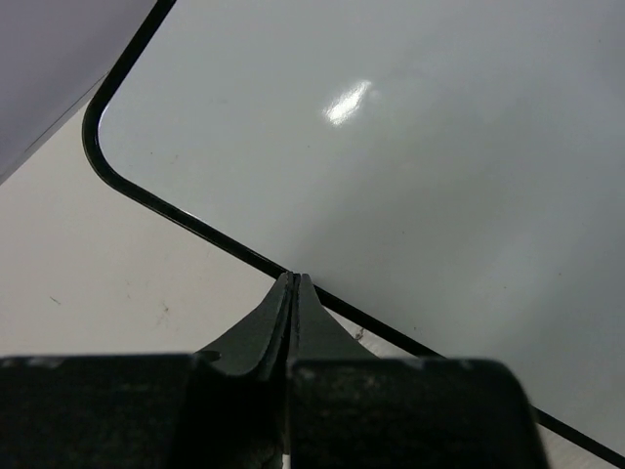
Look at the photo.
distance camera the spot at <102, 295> Looks like 35.8 centimetres.
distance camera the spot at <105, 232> Looks like 38.1 centimetres.
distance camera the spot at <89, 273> Looks like 37.1 centimetres.
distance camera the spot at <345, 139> Looks like 15.9 centimetres.
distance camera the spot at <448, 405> Looks like 3.2 centimetres.
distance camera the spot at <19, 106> Looks like 45.6 centimetres.
